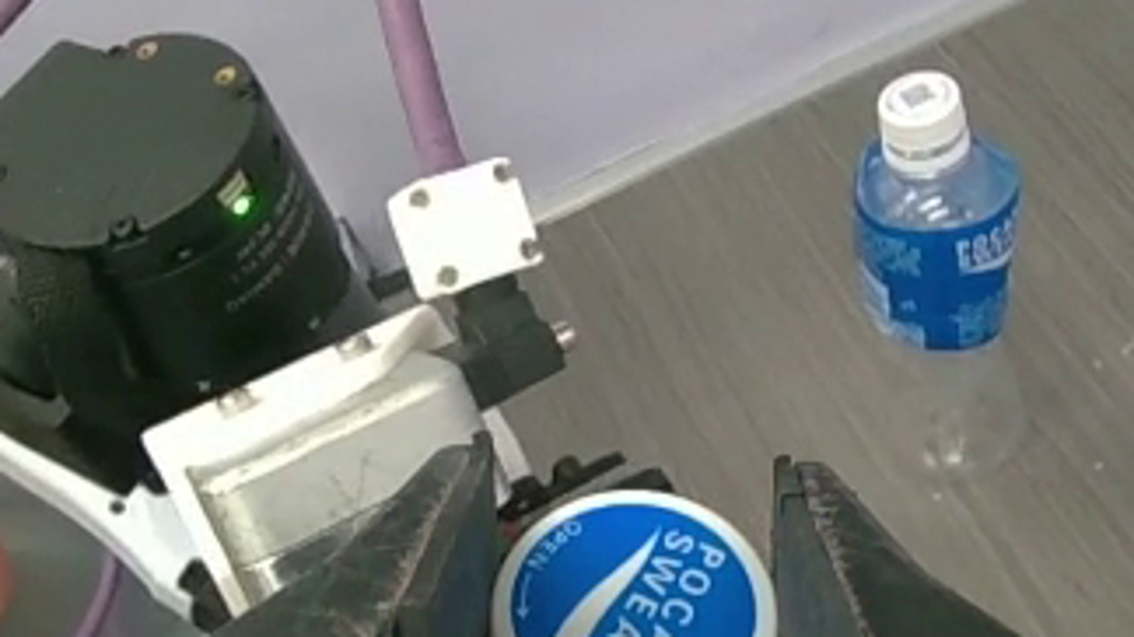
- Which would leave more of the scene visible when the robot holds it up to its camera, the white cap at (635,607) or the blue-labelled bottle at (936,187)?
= the white cap
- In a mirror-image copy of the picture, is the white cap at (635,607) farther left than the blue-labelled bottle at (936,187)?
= no
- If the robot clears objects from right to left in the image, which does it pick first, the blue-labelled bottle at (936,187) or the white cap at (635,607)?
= the blue-labelled bottle
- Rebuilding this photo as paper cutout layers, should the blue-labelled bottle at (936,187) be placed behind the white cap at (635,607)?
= yes
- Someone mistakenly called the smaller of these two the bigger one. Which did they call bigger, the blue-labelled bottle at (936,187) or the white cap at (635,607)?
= the white cap
